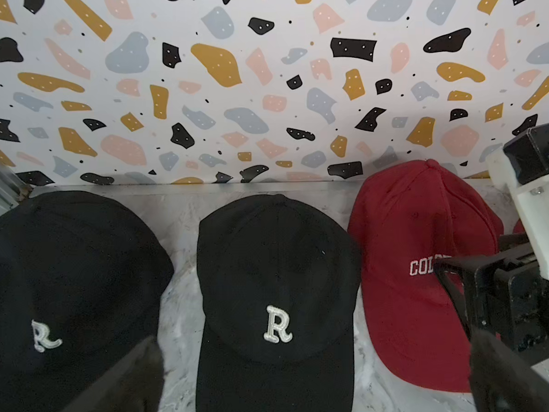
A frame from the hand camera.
- distance from fingertips to the black cap seen at (278, 259)? (Unit: millimetres)
- Approximately 210 millimetres
- I need the distance between the fingertips and the red cap seen at (422, 219). (Unit: millimetres)
- Approximately 275 millimetres
